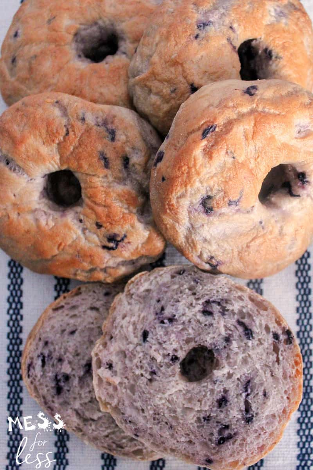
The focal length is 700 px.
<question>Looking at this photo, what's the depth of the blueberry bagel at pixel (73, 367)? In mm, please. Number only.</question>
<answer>346</answer>
